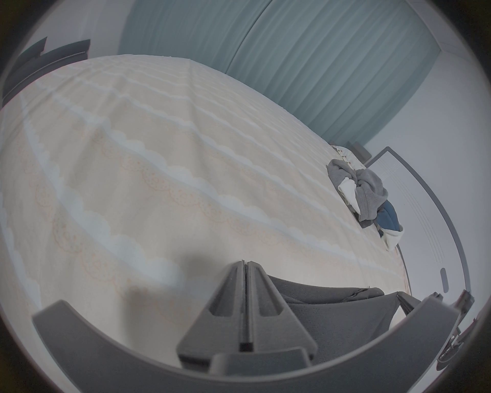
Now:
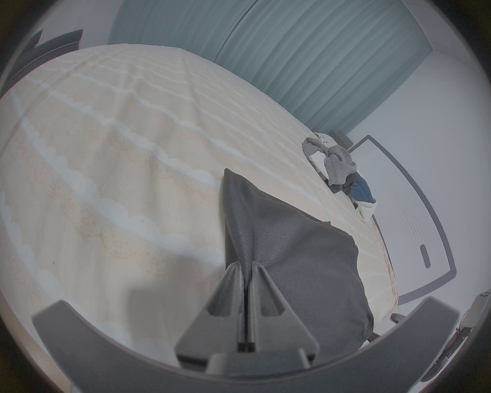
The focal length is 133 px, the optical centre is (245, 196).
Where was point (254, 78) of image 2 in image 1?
[267, 88]
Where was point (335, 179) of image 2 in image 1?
[367, 214]
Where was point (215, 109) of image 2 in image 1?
[224, 134]
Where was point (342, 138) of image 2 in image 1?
[359, 149]
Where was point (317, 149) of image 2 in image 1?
[345, 174]
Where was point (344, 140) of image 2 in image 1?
[362, 152]
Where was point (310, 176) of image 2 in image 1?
[341, 216]
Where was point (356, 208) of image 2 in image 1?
[381, 236]
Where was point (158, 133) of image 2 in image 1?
[126, 205]
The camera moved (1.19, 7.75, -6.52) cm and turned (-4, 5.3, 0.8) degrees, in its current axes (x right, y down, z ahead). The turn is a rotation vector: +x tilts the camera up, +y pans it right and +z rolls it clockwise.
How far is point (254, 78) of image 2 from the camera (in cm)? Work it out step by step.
In image 1: (267, 88)
Lens distortion: too large to triangulate
Estimated depth ≈ 105.9 cm
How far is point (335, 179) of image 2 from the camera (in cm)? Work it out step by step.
In image 1: (367, 214)
Lens distortion: too large to triangulate
Estimated depth ≈ 36.7 cm
